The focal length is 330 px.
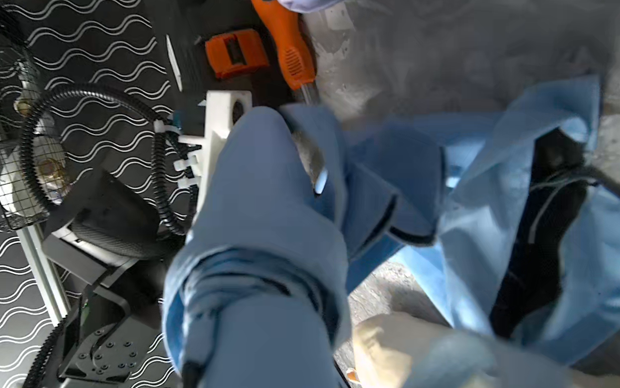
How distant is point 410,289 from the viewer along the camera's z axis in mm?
236

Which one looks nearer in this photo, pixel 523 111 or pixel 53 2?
pixel 523 111

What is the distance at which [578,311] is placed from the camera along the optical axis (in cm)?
12.6

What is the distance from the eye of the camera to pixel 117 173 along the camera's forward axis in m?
0.64

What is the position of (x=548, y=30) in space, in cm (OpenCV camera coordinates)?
(8.1, -5.2, 12.6)

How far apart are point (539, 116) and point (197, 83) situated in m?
0.27

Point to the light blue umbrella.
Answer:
[264, 321]

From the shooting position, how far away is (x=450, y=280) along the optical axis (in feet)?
0.43

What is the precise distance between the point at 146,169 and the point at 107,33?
0.827ft

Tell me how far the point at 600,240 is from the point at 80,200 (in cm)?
30.4

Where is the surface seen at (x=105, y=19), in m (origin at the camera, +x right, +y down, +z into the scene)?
(-0.394, -0.311, 0.601)

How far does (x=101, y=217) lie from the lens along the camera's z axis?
9.85 inches

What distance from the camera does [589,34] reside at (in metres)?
0.12

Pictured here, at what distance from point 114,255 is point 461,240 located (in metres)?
0.27

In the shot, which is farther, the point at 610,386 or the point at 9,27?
the point at 9,27

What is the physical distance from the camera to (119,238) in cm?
26.0

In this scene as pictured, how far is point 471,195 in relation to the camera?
0.409 feet

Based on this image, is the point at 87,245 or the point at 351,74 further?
the point at 87,245

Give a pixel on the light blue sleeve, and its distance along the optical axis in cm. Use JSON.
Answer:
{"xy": [615, 243], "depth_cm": 12.0}
